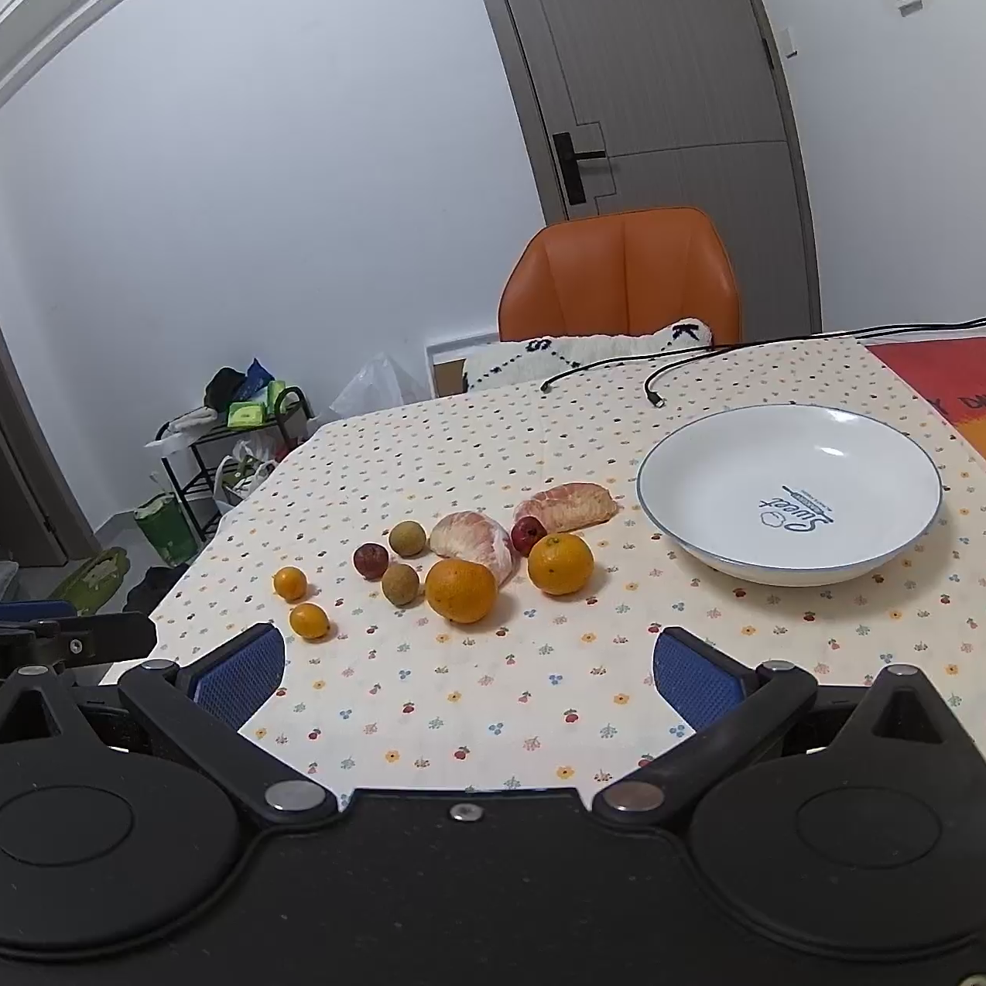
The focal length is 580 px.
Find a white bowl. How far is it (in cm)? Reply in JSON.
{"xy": [791, 494], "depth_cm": 36.3}
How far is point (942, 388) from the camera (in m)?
0.436
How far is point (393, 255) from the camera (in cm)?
183.7
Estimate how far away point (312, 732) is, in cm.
29.9
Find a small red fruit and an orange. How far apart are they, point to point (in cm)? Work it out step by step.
Small red fruit: pixel (525, 526), depth ≈ 39.4 cm
Orange: pixel (460, 589), depth ≈ 33.7 cm
Offset across the image ≈ 5.5 cm
Depth offset = 39.4 − 33.7 = 5.7 cm
Straight-line distance = √(offset across the image² + depth offset²) = √(5.5² + 5.7²) = 7.9 cm
